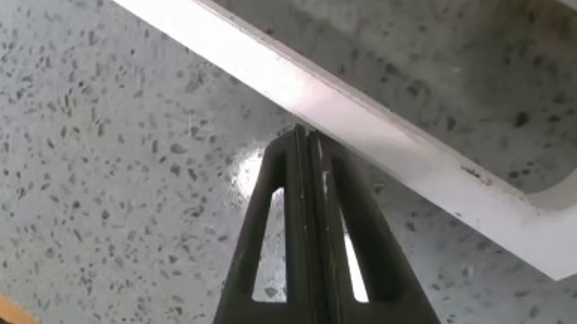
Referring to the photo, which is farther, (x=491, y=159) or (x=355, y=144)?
(x=491, y=159)

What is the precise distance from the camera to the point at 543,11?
133 millimetres

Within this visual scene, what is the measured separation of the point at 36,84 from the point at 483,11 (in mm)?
147

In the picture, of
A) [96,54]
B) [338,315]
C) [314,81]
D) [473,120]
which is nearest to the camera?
[338,315]

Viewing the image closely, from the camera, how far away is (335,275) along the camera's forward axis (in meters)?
0.081

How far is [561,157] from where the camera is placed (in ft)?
0.453

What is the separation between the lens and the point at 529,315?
0.484 ft

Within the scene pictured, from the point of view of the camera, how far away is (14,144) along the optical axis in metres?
0.175

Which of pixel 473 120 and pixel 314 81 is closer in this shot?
pixel 314 81

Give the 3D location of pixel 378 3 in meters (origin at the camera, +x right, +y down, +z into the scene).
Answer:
(0.026, -0.045, 0.141)

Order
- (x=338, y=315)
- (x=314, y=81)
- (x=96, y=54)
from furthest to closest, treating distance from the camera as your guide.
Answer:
(x=96, y=54) → (x=314, y=81) → (x=338, y=315)

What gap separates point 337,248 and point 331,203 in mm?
12

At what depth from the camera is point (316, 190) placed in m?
0.098

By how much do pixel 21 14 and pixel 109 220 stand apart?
0.256 feet

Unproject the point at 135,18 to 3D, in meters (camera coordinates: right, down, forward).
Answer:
(-0.050, -0.047, 0.156)

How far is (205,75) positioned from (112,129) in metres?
0.039

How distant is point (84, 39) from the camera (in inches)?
6.35

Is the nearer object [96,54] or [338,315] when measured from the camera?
[338,315]

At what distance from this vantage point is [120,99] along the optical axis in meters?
0.162

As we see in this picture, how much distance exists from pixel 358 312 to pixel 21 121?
0.493ft

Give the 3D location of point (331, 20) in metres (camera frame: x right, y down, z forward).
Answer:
(0.012, -0.042, 0.144)

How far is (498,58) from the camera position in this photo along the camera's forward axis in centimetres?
13.7

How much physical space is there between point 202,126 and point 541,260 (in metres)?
0.104
